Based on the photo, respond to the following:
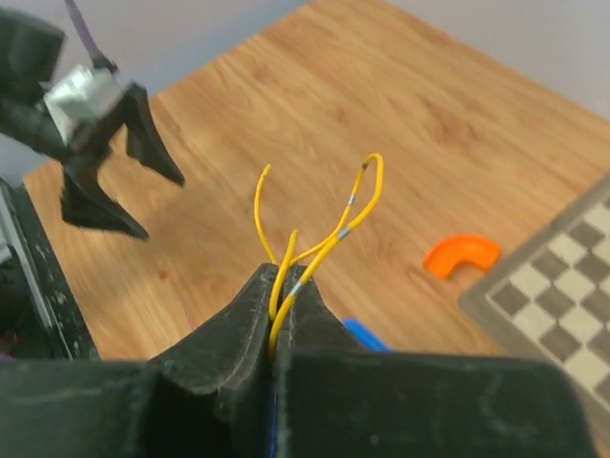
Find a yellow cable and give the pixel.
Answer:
(320, 243)

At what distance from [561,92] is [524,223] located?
0.229m

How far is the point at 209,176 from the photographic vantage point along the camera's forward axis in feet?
2.353

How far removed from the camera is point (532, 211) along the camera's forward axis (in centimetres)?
58.6

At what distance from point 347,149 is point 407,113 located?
10.8 cm

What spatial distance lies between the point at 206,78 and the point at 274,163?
0.258m

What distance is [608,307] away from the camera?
48.7 centimetres

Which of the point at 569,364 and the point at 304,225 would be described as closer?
the point at 569,364

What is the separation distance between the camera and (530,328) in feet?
1.609

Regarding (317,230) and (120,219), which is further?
(317,230)

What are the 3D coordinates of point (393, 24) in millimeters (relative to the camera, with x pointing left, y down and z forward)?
(-153, -357, 833)

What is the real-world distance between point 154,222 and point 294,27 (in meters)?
0.457

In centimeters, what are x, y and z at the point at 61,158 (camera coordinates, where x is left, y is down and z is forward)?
(24.0, -6.9, 46.5)

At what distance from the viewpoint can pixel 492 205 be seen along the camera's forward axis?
1.974 ft

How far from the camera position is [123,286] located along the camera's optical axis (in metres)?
0.640

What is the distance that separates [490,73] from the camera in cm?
72.3

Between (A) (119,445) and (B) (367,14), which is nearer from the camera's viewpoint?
(A) (119,445)

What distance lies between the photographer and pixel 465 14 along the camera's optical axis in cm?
73.1
